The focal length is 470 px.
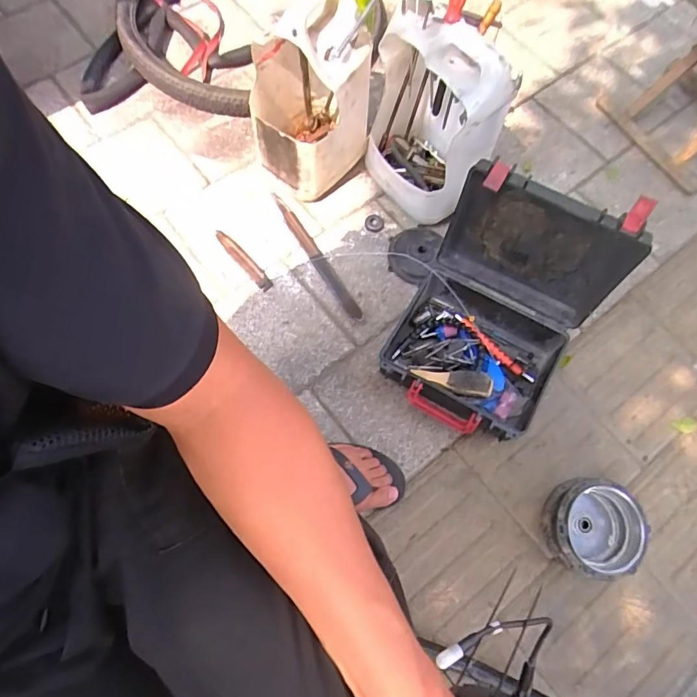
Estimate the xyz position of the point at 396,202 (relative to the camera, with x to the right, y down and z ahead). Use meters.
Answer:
(0.102, -0.310, 1.009)

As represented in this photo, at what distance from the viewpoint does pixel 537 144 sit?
1.09 m

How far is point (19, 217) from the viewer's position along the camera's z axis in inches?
7.31

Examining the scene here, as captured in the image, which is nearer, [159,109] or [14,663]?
[14,663]

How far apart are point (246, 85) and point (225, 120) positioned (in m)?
0.12

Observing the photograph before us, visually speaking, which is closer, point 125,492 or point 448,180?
point 125,492

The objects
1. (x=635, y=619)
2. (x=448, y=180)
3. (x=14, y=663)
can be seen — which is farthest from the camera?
(x=448, y=180)

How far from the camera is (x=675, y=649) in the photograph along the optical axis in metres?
0.73

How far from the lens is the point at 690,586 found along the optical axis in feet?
2.51

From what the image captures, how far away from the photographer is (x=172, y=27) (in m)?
1.19

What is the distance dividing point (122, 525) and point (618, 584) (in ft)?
2.56

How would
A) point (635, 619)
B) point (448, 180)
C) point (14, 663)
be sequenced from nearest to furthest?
point (14, 663) < point (635, 619) < point (448, 180)

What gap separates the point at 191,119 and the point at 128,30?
25.0 cm

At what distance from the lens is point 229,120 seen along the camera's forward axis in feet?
3.61

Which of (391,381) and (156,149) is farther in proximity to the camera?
(156,149)

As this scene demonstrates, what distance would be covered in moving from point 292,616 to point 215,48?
1305 mm

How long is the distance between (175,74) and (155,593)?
1.11 metres

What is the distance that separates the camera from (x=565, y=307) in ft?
2.72

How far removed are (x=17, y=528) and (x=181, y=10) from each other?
134.9cm

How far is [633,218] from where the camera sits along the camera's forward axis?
2.098 feet

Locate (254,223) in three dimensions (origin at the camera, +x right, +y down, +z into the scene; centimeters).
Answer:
(-20.2, -26.7, 101.9)

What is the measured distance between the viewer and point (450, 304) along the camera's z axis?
0.93 metres

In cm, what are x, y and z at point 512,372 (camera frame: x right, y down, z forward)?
(30.7, 4.6, 87.5)
